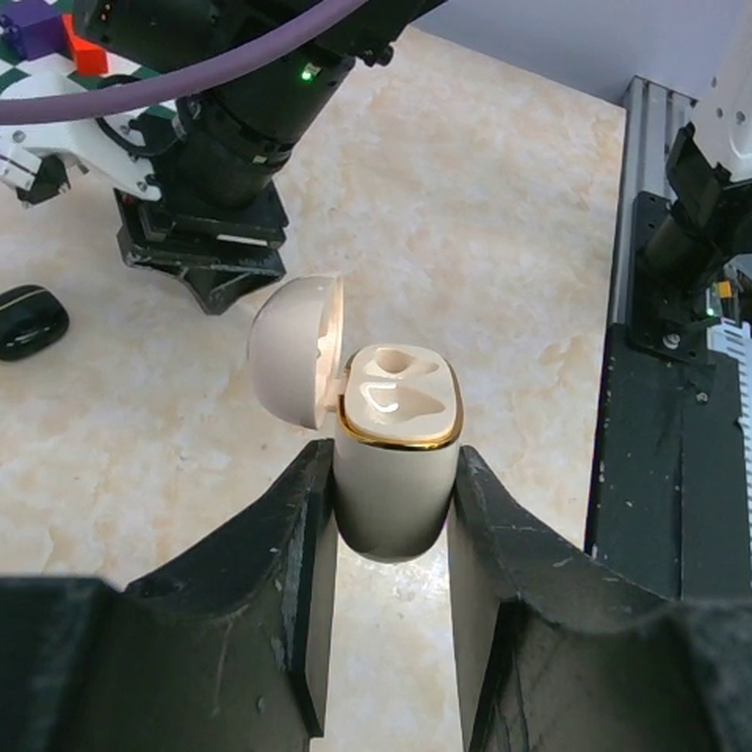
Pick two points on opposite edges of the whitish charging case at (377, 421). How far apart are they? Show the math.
Physical span ≈ 5.2 cm
Edges: (291, 280), (441, 525)
Apparent span = √((441 - 291)² + (525 - 280)²) = 287 px
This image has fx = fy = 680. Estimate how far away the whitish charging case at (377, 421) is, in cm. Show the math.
Depth = focal length · physical span / apparent span = 680 · 5.2 / 287 = 12.3 cm
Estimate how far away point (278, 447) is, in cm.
43.9
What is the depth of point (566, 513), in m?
0.461
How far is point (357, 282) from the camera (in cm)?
52.8
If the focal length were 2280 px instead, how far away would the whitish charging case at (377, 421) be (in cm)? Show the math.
Depth = focal length · physical span / apparent span = 2280 · 5.2 / 287 = 41.3 cm
